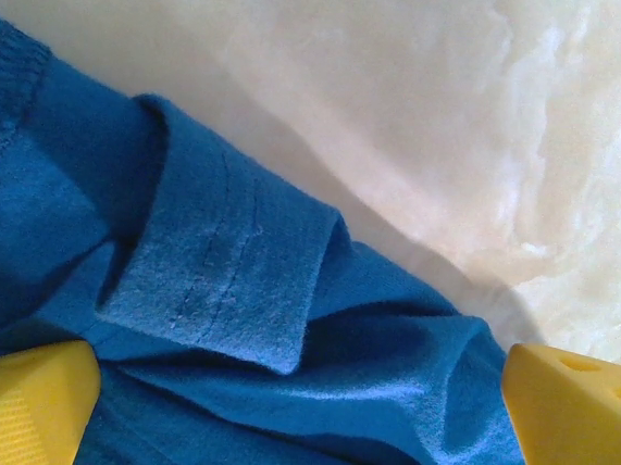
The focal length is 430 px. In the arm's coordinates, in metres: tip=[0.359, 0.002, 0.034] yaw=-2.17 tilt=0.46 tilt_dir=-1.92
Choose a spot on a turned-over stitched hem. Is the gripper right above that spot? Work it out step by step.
Turned-over stitched hem: at (225, 280)
Going straight down, the gripper lands at: (297, 363)
Error right in the image ~ -0.015 m
Error up in the image ~ 0.026 m
Image right, in the arm's axes = (cos(yaw), sin(yaw)) = (cos(-2.17), sin(-2.17)) = (-0.564, -0.826)
Image up, in the arm's axes = (-sin(yaw), cos(yaw)) = (0.826, -0.564)
Move = error right * image right + error up * image up = -0.015 * (-0.564, -0.826) + 0.026 * (0.826, -0.564) = (0.030, -0.002) m
Target = tip + move = (0.359, 0.002) + (0.030, -0.002) = (0.389, 0.000) m
Distance to move = sqrt(0.030**2 + (-0.002)**2) = 0.030 m
Lined up (within 0.02 m)? 0.030 >= 0.02, so no
